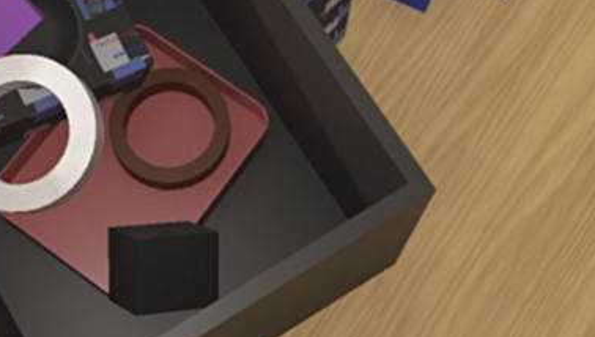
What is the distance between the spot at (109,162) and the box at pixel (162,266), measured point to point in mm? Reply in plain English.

The direct distance between the spot at (109,162) and the box at pixel (162,266) works out to 154mm.

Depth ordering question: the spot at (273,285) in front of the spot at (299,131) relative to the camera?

Yes

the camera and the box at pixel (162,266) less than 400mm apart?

No

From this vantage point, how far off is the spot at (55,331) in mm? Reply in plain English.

In this image, the depth of the spot at (55,331) is roughly 929mm.

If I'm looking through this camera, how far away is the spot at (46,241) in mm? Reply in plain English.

From the viewpoint of this photo, the spot at (46,241) is 947mm away.

